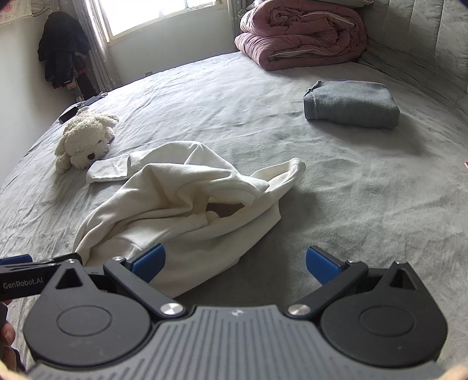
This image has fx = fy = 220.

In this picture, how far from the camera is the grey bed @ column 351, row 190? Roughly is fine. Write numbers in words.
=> Twenty-seven centimetres
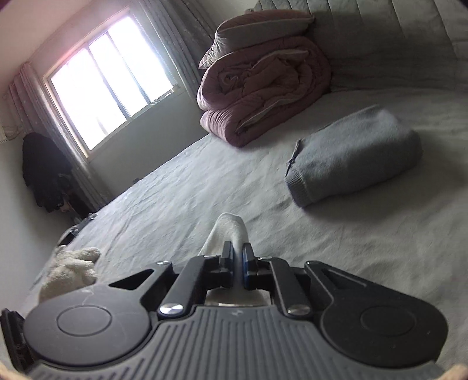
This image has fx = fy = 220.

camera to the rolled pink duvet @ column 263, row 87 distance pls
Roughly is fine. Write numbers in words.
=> Seventy centimetres
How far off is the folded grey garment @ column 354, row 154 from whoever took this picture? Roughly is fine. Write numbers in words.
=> Twenty-four centimetres
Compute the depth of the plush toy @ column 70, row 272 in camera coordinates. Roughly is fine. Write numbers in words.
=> Thirty-seven centimetres
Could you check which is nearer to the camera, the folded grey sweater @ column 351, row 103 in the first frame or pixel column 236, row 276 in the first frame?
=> Pixel column 236, row 276 in the first frame
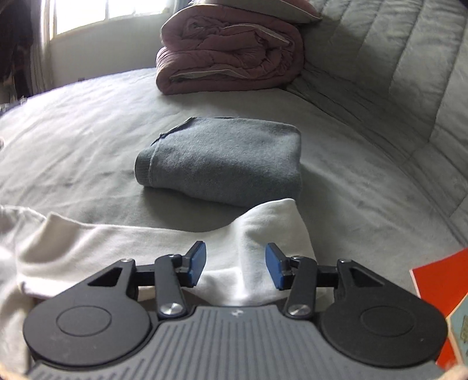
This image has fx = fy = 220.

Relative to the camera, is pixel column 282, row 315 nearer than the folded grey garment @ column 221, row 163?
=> Yes
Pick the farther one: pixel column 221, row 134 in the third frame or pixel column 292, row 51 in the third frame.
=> Pixel column 292, row 51 in the third frame
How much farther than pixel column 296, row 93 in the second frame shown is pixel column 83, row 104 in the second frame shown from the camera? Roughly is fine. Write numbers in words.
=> One hundred thirty-three centimetres
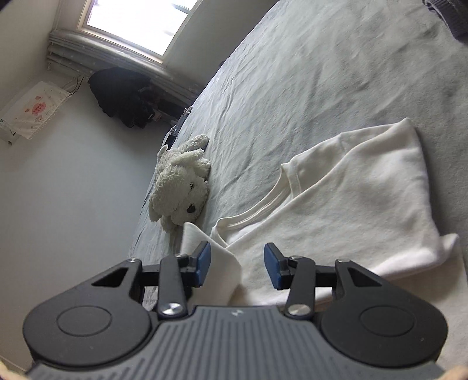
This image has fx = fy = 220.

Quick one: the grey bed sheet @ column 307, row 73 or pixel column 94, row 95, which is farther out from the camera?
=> Pixel column 94, row 95
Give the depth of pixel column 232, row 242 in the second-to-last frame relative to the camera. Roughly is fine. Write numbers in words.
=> Eighteen centimetres
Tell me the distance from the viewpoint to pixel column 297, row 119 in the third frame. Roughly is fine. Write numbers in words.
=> Forty-eight centimetres
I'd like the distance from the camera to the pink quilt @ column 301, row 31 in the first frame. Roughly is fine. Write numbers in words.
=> Sixty-six centimetres
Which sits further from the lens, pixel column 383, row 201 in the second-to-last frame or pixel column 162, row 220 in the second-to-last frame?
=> Pixel column 383, row 201 in the second-to-last frame
